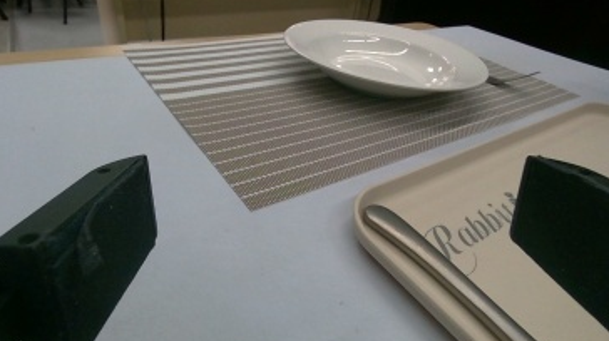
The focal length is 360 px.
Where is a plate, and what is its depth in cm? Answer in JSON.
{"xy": [387, 54], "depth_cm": 44.7}
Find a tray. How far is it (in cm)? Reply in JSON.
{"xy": [474, 204], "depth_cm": 23.2}
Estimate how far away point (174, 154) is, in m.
0.244
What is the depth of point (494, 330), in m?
0.154
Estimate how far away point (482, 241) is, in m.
0.205
